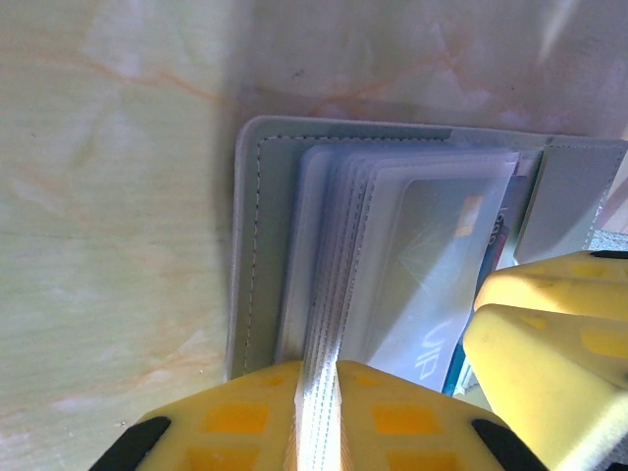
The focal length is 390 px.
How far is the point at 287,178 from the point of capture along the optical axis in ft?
0.254

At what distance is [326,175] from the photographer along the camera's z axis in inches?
3.03

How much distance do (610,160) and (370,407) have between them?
0.472 feet

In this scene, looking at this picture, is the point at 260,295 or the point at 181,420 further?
the point at 260,295

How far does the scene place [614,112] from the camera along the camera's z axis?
5.89 inches

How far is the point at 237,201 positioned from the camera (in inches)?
2.97

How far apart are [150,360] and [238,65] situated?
61 mm

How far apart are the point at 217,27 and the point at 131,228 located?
0.037 m

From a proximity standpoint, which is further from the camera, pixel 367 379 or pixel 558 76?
pixel 558 76

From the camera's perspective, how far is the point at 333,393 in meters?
0.095

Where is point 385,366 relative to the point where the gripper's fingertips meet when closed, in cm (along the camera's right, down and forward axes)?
(1.8, 0.6, 0.9)

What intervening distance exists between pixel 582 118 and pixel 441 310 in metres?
0.092

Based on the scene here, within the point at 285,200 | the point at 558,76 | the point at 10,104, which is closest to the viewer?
the point at 10,104

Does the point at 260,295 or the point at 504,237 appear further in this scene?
the point at 504,237

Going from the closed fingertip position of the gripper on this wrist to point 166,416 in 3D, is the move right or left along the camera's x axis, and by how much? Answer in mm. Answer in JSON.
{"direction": "left", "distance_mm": 26}

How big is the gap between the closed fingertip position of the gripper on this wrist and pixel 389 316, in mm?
20

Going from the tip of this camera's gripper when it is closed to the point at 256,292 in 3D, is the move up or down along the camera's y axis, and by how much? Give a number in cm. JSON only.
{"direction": "up", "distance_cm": 1.7}

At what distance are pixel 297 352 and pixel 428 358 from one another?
0.158 feet

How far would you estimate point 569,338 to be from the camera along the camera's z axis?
0.272ft

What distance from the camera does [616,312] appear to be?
102 millimetres

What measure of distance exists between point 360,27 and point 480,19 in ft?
0.122

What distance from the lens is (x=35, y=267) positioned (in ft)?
0.202

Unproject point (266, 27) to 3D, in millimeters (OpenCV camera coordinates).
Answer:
(-8, -36, 67)

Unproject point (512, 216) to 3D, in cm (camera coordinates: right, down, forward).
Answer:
(6.4, -0.6, 12.3)

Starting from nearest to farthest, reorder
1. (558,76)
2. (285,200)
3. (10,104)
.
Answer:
1. (10,104)
2. (285,200)
3. (558,76)

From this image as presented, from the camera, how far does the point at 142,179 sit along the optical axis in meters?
0.065

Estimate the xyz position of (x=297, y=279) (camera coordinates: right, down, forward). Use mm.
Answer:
(-3, 9, 83)
